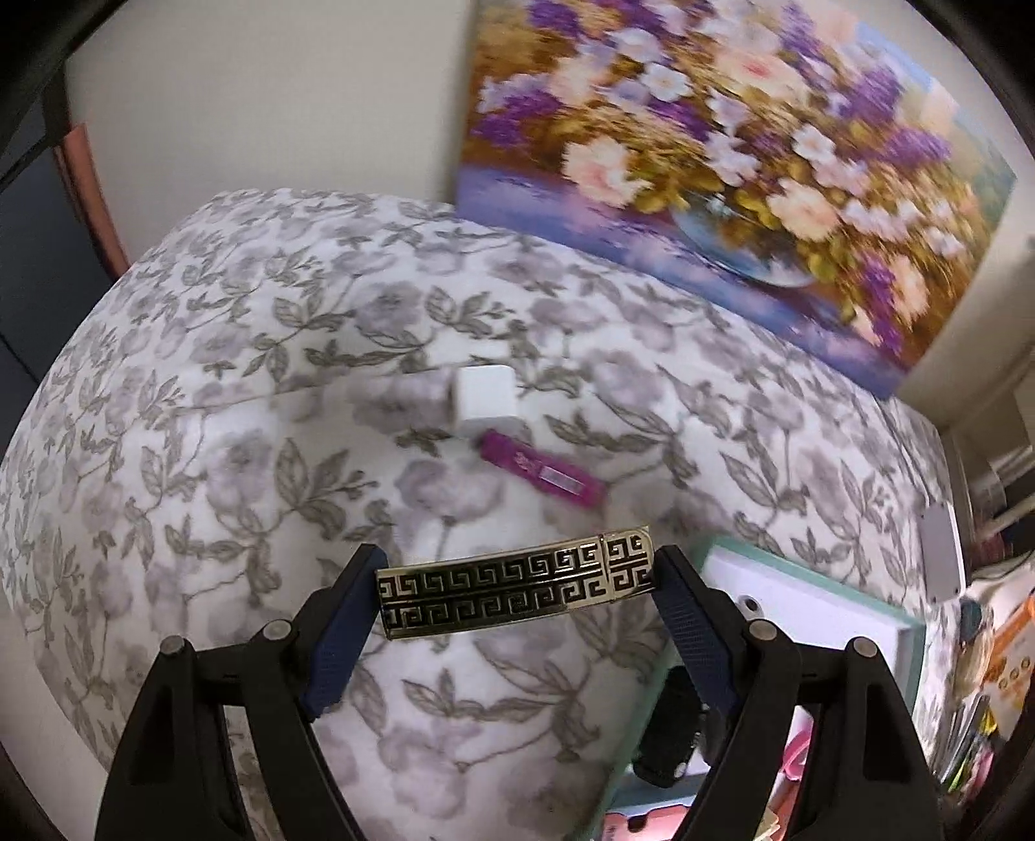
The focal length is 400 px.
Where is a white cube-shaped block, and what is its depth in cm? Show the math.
Pixel: (483, 389)
Endpoints: (453, 403), (517, 399)
Size in pixels = √((517 − 453)² + (403 − 399)²) = 64 px
Real size ≈ 4.1 cm
Depth = focal length × real size ÷ size in pixels = 400 × 4.1 ÷ 64 = 25.6 cm
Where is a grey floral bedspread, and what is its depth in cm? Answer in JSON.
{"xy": [242, 416], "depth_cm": 24.9}
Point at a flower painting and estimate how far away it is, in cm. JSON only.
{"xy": [763, 156], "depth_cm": 23.8}
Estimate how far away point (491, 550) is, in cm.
23.3
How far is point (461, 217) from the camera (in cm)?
39.8
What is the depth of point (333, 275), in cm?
33.9
